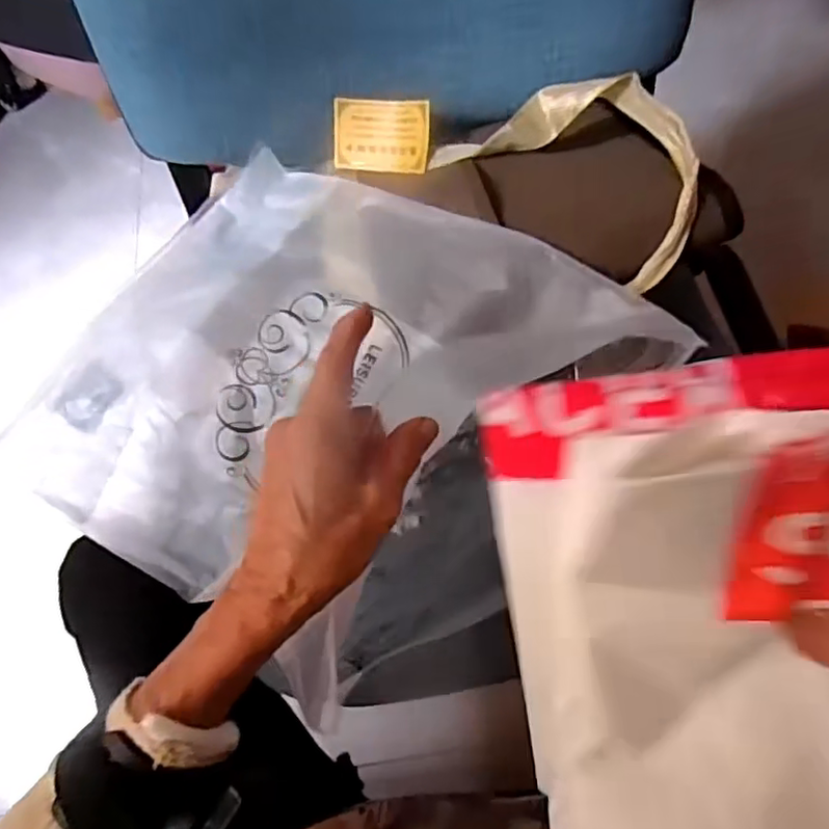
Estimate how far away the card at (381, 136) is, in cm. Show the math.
Endpoints: (333, 136), (430, 136)
True size: about 7.9 cm
Size in the image = 430 - 333 = 97 px
Focal length: about 630 px
Depth = focal length * true size / size in the image = 630 * 7.9 / 97 = 51.3 cm
